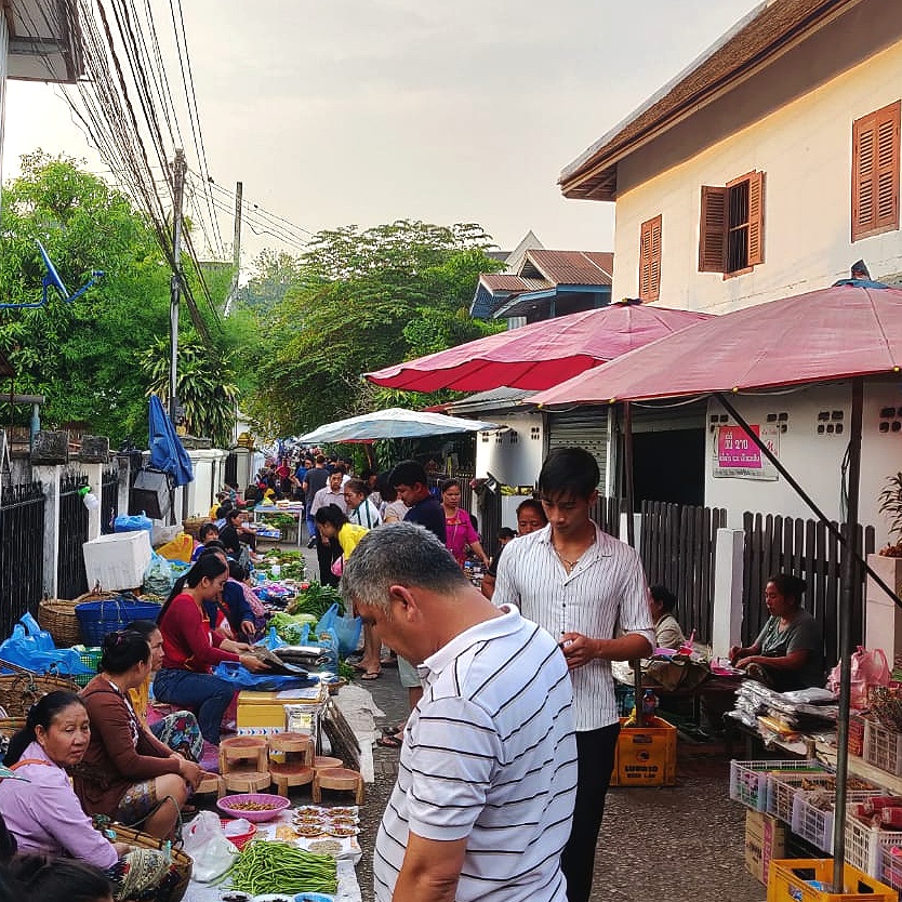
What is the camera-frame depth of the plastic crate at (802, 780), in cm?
550.4
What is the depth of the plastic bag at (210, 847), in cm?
585.9
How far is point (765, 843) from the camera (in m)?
5.648
